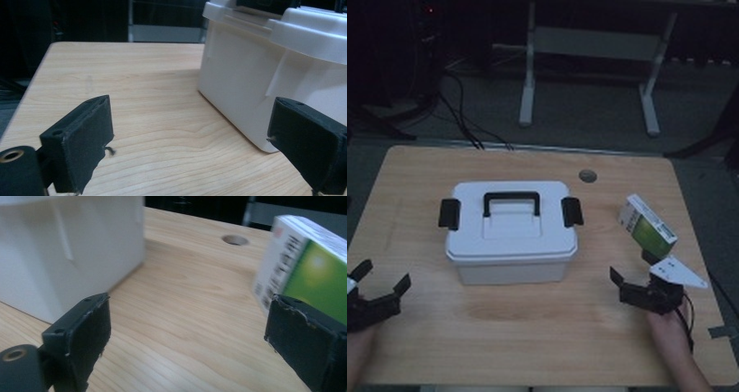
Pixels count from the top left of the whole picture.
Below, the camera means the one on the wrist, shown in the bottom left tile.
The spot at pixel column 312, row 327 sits 6.9 centimeters from the camera.
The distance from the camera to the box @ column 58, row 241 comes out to 14.7 centimeters.
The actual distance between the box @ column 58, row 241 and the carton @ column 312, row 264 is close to 19.2 centimeters.
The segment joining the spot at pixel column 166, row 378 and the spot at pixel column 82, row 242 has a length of 13.5 centimeters.
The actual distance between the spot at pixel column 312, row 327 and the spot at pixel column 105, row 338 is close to 8.1 centimeters.
